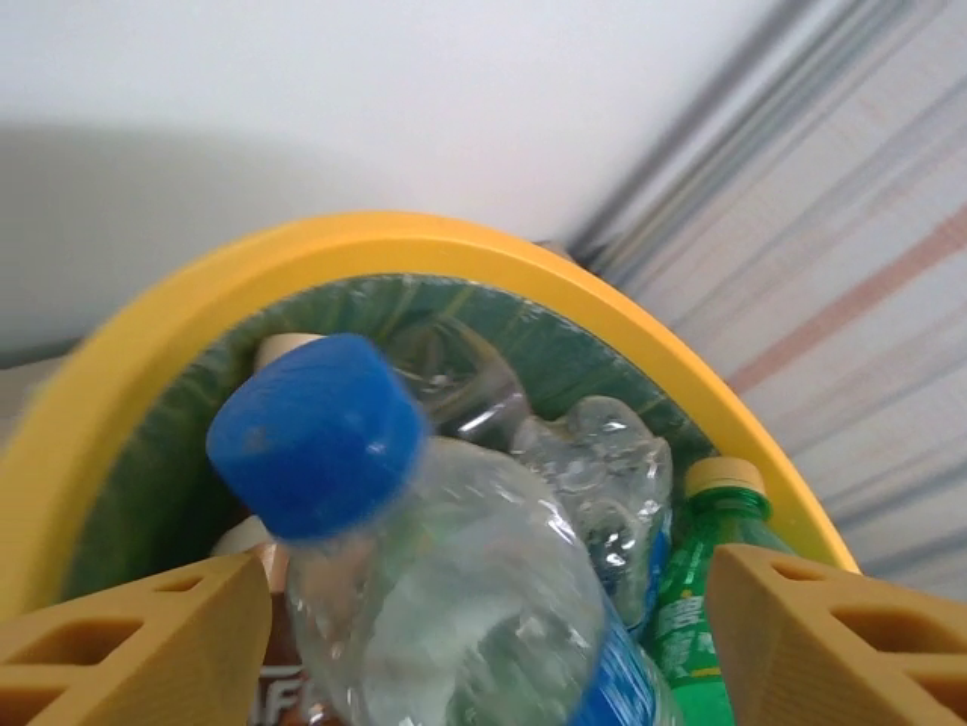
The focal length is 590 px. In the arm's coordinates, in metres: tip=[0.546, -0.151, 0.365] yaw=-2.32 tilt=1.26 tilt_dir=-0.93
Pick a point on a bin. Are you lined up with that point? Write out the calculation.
Bin: at (112, 495)
Going straight down, the gripper lands at: (434, 609)
Gap right in the image ≈ -0.060 m
Gap up in the image ≈ 0.026 m
Image right, in the arm's axes = (cos(yaw), sin(yaw)) = (cos(-2.32), sin(-2.32)) = (-0.681, -0.732)
Image up, in the arm's axes = (-sin(yaw), cos(yaw)) = (0.732, -0.681)
Move = gap right · image right + gap up · image up = -0.060 · (-0.681, -0.732) + 0.026 · (0.732, -0.681) = (0.060, 0.026) m
Target = tip + move = (0.546, -0.151) + (0.060, 0.026) = (0.606, -0.125) m
Length of the move = √(0.060² + 0.026²) = 0.065 m
Lined up (within 0.02 m)? 0.065 ≥ 0.02, so no
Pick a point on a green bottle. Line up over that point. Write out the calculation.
Green bottle: at (727, 502)
Going straight down, the gripper lands at: (434, 609)
Gap right in the image ≈ 0.130 m
Gap up in the image ≈ 0.073 m
Image right, in the arm's axes = (cos(yaw), sin(yaw)) = (cos(-2.32), sin(-2.32)) = (-0.681, -0.732)
Image up, in the arm's axes = (-sin(yaw), cos(yaw)) = (0.732, -0.681)
Move = gap right · image right + gap up · image up = 0.130 · (-0.681, -0.732) + 0.073 · (0.732, -0.681) = (-0.035, -0.145) m
Target = tip + move = (0.546, -0.151) + (-0.035, -0.145) = (0.511, -0.296) m
Length of the move = √((-0.035)² + (-0.145)²) = 0.149 m
Lined up before the move (within 0.02 m)? 0.149 ≥ 0.02, so no
